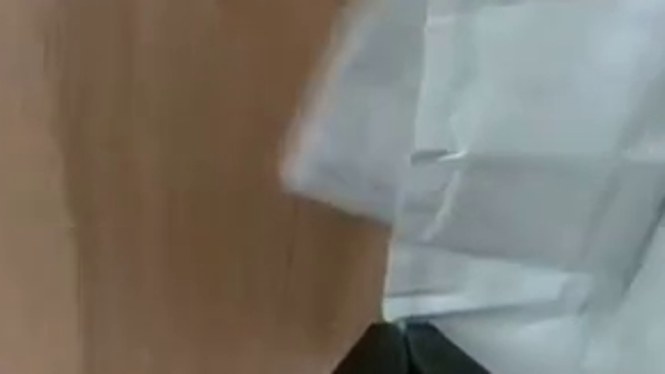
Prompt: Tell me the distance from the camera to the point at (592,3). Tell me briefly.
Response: About 95 mm.

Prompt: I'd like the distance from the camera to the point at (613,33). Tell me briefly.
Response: About 96 mm.

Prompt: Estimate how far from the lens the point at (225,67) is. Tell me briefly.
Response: About 93 mm from the camera.

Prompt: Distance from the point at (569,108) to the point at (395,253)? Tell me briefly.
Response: roughly 30 mm

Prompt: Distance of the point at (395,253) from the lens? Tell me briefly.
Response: The camera is 104 mm from the point at (395,253).

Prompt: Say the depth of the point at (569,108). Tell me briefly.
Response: I'd estimate 98 mm.

